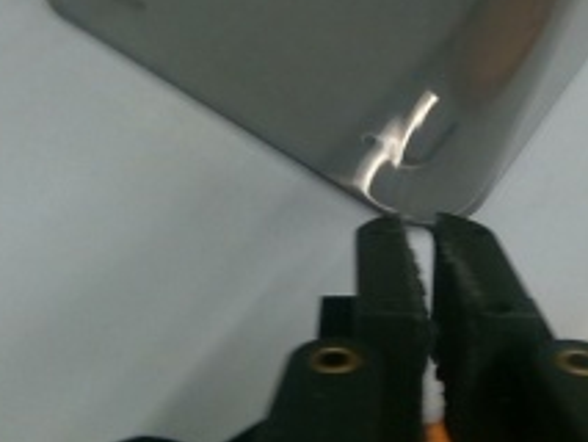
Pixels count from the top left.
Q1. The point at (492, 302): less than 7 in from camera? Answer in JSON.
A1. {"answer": true}

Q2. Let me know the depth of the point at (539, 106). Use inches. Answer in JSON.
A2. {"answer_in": 7.0}

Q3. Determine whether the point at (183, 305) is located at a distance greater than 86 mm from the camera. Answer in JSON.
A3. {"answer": true}

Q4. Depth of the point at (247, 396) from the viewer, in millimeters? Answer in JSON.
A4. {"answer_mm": 141}

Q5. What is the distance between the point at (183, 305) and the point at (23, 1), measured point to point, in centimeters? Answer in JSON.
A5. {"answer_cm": 12.4}

